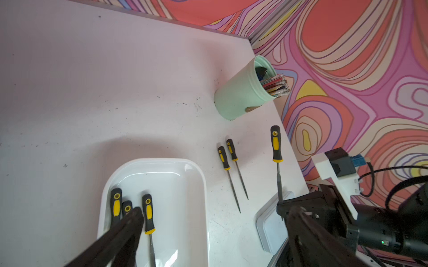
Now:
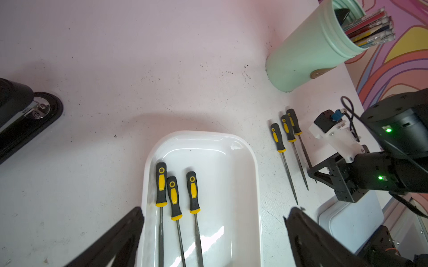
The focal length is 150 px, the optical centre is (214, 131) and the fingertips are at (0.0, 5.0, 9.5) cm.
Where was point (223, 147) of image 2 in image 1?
[177, 169]
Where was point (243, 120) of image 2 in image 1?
[195, 144]
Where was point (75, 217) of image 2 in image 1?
out of view
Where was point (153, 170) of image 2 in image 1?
[108, 197]
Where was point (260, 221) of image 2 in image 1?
[208, 232]
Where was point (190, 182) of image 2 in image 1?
[146, 204]
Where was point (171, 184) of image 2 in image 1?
[127, 209]
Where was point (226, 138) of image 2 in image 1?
[180, 162]
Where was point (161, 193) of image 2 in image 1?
[115, 218]
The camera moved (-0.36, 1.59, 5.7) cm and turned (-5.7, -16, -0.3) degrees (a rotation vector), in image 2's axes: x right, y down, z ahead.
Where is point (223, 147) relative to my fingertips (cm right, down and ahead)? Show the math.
Same point in image 1: (177, 169)
Lens distortion: small
Corrected for the turn = (177, 169) rotated by (5.7, 16, 0.3) degrees = (220, 152)
Parallax in y = 152 - 147 = 5 px, too small to triangulate
Depth ~ 28.0 cm
Right of the camera ~ 1.6 cm
Down from the camera ~ 2.8 cm
Offset = (right, down, depth) - fingertips = (1.6, 2.8, 28.0) - (0.0, 5.0, 9.5) = (1.6, -2.2, 18.5) cm
Is that point where the fingertips would close? no
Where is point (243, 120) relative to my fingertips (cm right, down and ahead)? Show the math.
Same point in image 1: (195, 144)
Lens distortion: small
Corrected for the turn = (195, 144) rotated by (5.7, 16, 0.3) degrees = (237, 129)
Parallax in y = 129 - 120 = 9 px, too small to triangulate
Depth ~ 32.3 cm
Right of the camera ~ 6.3 cm
Down from the camera ~ -2.2 cm
Offset = (right, down, depth) - fingertips = (6.3, -2.2, 32.3) - (0.0, 5.0, 9.5) = (6.3, -7.2, 22.8) cm
Is that point where the fingertips would close? no
